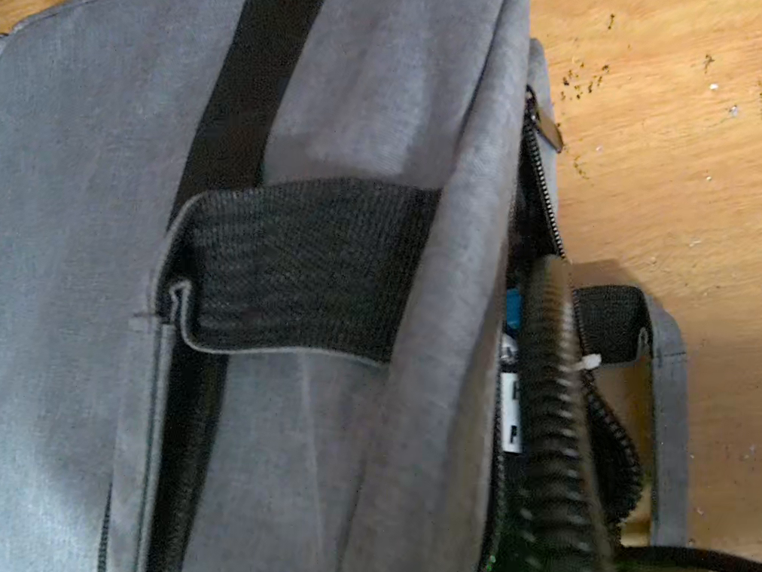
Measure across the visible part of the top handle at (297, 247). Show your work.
Real size ≈ 3.3 cm
Opposite edges: (291, 349), (302, 182)
Size in pixels = √((302 − 291)² + (349 − 182)²) = 167 px
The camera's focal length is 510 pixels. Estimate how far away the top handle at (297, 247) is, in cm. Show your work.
Depth = focal length × real size / size in pixels = 510 × 3.3 / 167 = 10.1 cm
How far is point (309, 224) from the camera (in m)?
0.106
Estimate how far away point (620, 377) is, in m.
0.247
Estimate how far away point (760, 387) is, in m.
0.240
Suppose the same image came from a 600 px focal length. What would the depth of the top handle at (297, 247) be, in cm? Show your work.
Depth = focal length × real size / size in pixels = 600 × 3.3 / 167 = 11.9 cm
